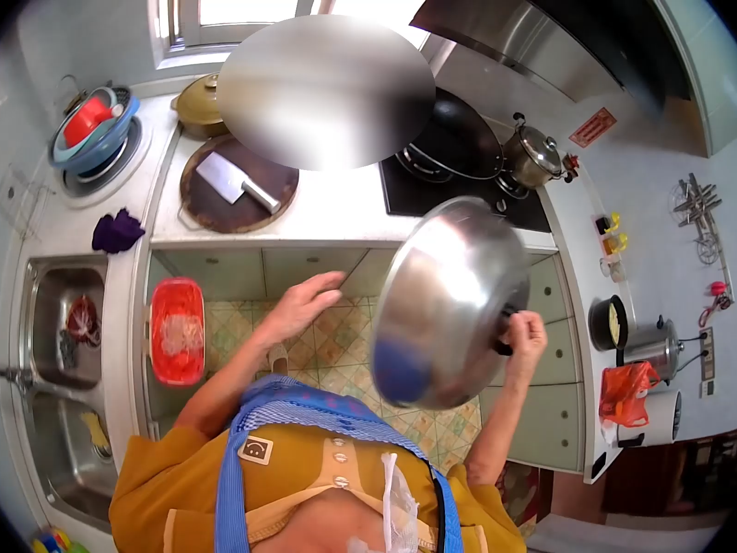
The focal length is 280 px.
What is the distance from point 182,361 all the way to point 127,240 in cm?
33.1

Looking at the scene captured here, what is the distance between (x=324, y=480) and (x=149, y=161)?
829mm

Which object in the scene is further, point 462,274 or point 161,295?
point 161,295

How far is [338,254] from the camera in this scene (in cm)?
92.3

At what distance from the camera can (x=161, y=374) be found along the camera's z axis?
52.3 centimetres

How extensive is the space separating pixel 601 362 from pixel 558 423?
34.9 centimetres

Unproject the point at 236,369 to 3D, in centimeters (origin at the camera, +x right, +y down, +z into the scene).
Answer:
(-17.9, 12.6, 34.1)

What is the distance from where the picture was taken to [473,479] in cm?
34.5

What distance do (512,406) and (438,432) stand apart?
1.232 metres

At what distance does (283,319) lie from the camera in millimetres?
367

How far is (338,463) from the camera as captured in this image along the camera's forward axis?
0.683 feet

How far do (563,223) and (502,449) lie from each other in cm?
138.2

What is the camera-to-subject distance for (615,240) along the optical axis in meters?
1.056

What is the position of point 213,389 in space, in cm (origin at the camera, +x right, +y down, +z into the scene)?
(-21.1, 15.5, 32.4)

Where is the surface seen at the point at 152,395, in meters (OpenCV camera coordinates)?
(-0.518, 0.287, 0.489)

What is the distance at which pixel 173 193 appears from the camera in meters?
0.607

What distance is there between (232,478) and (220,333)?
4.017 ft

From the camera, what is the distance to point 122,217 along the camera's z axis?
503mm

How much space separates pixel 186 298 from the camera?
0.636 meters
